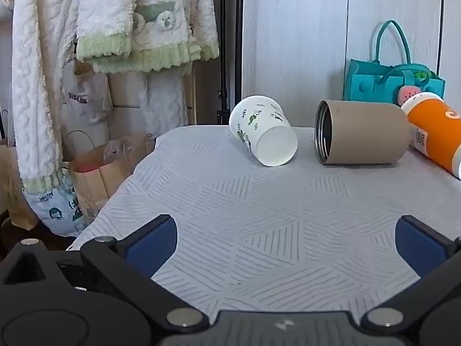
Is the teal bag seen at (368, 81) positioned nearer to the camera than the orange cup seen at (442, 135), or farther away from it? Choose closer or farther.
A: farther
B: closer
A
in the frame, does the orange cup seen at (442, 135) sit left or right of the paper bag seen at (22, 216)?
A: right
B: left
A
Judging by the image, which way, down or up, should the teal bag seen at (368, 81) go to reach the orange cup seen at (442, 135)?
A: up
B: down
B
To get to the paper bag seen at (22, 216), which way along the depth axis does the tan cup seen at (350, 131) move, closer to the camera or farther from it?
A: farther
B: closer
A
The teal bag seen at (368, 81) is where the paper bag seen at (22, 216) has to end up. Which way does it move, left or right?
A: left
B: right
B
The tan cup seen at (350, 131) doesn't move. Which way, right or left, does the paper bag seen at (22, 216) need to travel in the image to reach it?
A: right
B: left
A
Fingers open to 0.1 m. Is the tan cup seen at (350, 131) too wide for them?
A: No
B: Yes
A
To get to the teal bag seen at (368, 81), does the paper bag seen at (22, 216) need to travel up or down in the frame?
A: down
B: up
B
